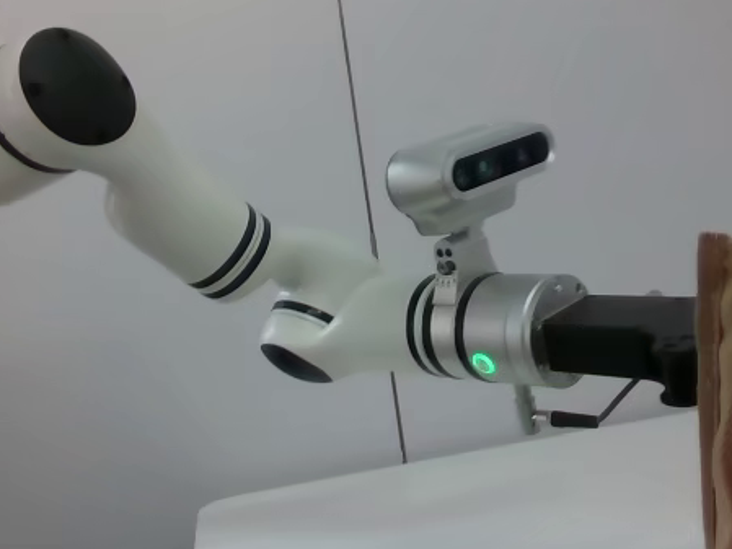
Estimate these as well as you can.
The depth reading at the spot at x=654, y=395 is 93.9 cm.
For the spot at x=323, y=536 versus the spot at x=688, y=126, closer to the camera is the spot at x=323, y=536.
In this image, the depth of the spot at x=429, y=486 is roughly 80.7 cm.
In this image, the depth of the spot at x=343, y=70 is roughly 88.3 cm.
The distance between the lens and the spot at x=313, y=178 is 88.6 cm.
